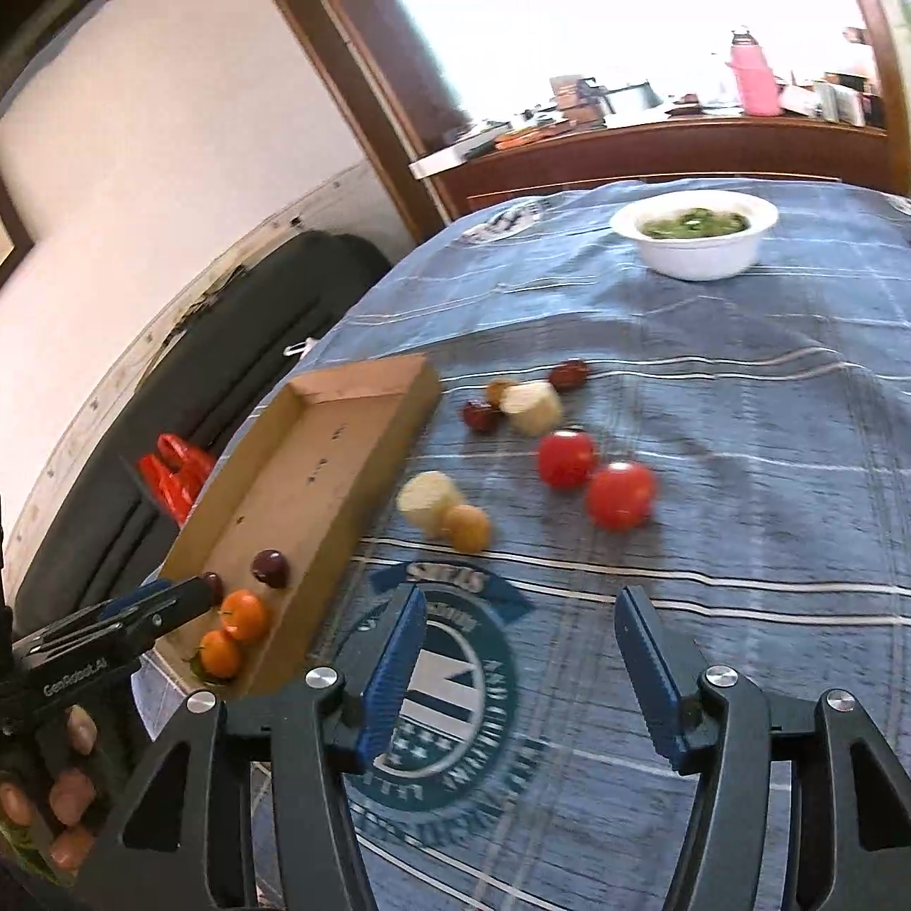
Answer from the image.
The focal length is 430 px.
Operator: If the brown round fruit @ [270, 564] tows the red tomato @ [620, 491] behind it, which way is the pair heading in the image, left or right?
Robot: left
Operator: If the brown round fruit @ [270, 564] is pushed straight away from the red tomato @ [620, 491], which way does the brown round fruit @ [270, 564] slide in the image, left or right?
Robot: left
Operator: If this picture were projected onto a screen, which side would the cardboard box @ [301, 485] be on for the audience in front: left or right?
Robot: left
